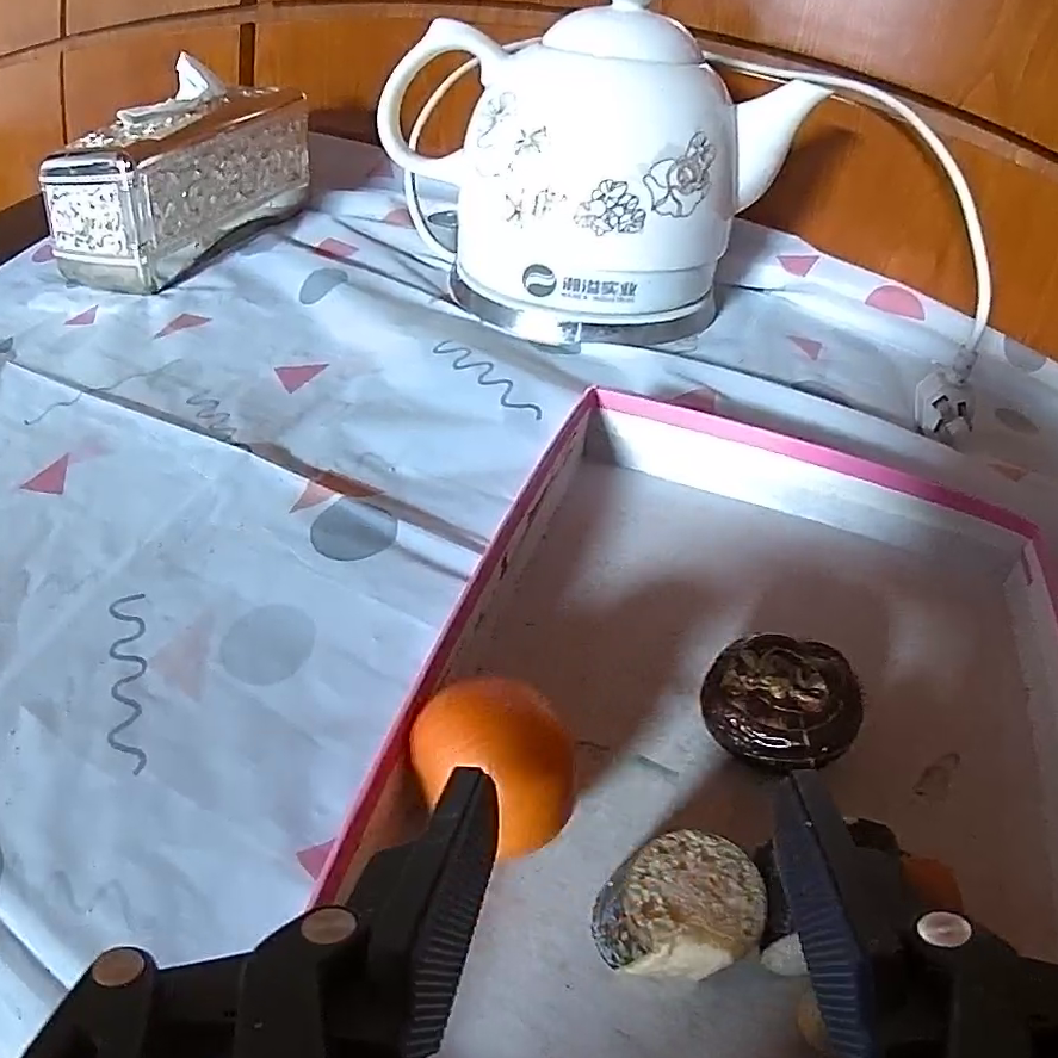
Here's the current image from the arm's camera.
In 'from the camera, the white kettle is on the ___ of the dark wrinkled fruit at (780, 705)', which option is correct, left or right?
left

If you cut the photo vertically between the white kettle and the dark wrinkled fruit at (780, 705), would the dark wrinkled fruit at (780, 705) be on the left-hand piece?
no

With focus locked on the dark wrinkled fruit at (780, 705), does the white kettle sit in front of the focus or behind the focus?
behind the focus

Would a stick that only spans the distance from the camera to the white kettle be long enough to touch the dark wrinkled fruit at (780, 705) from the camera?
yes

